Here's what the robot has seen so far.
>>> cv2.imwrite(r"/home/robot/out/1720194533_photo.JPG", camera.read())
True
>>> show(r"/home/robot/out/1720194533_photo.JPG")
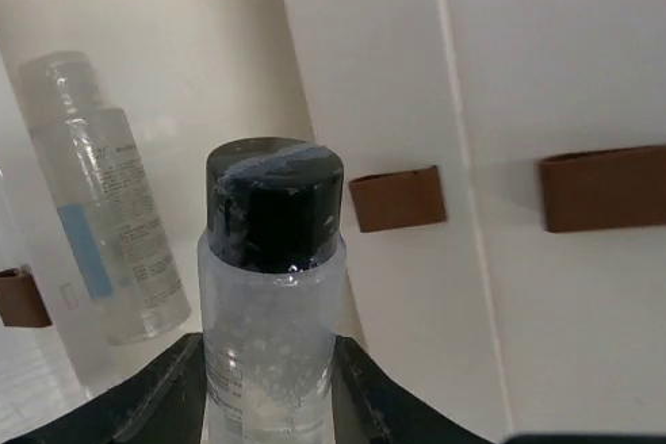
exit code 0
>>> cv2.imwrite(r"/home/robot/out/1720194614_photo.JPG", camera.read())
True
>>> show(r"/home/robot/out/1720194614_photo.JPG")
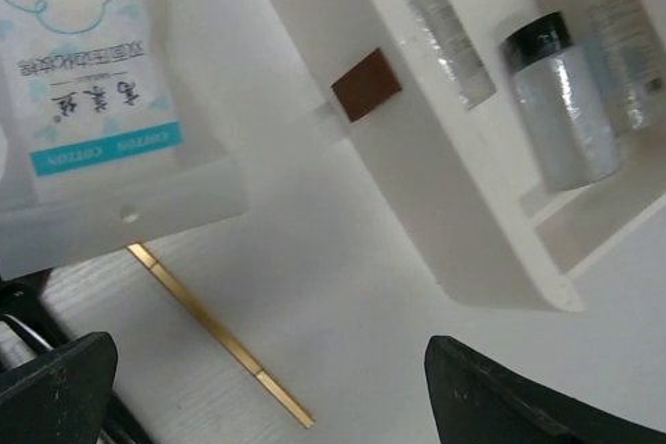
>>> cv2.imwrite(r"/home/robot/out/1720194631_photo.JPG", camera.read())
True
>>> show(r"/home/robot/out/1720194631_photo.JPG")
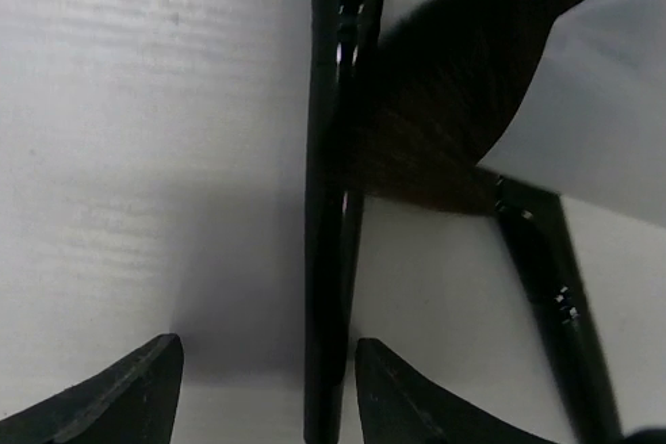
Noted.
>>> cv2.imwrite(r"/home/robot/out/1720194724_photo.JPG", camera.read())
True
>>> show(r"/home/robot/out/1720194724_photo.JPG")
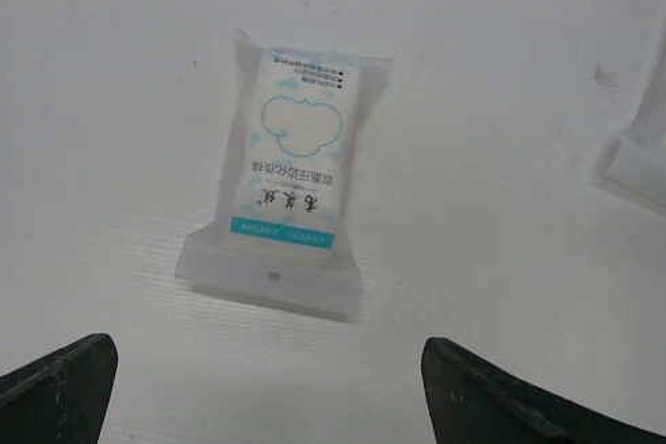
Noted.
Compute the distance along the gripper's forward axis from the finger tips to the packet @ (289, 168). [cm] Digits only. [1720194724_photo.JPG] 17
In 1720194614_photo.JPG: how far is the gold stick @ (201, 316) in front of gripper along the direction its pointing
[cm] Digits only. 7
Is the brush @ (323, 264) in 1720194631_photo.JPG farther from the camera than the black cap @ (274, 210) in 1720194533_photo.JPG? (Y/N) Y
